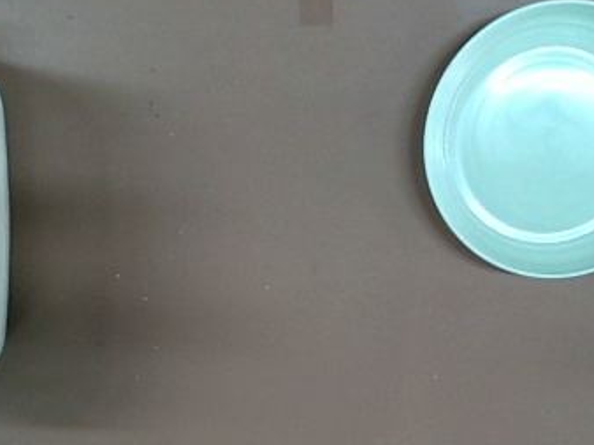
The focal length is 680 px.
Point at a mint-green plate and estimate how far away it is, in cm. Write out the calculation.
Pixel: (565, 124)
Edge pixels: (560, 0), (560, 277)
Apparent size = 277 - 0 = 277 px
Physical size ≈ 19.8 cm
Distance from the camera = focal length · physical size / apparent size = 680 · 19.8 / 277 = 48.6 cm
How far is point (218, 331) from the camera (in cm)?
53.3
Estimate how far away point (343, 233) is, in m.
0.52
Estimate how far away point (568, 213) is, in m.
0.51
